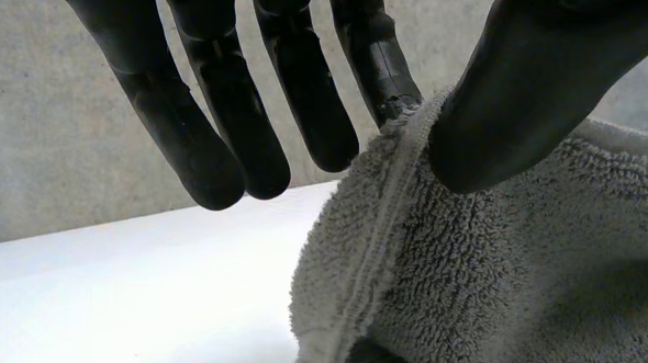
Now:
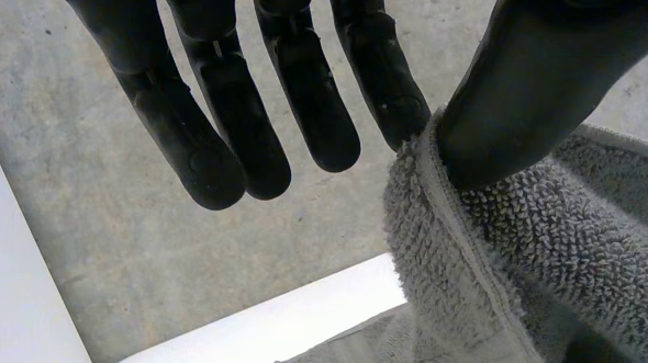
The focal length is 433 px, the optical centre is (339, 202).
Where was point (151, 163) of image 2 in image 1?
[2, 47]
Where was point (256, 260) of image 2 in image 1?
[116, 177]
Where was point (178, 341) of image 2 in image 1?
[13, 245]
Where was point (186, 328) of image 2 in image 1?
[26, 233]
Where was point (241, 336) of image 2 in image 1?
[78, 251]
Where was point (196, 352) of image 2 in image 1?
[25, 260]
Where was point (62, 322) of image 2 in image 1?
out of view
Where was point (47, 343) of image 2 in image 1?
out of view
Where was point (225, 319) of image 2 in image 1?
[72, 231]
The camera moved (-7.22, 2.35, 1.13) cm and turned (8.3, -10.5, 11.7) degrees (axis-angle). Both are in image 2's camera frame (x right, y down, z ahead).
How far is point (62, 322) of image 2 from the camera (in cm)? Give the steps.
Match in image 1: out of view, so can't triangulate
Depth by eye ≈ 58.8 cm
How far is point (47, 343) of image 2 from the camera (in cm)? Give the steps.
Match in image 1: out of view, so can't triangulate
Depth by eye ≈ 53.9 cm
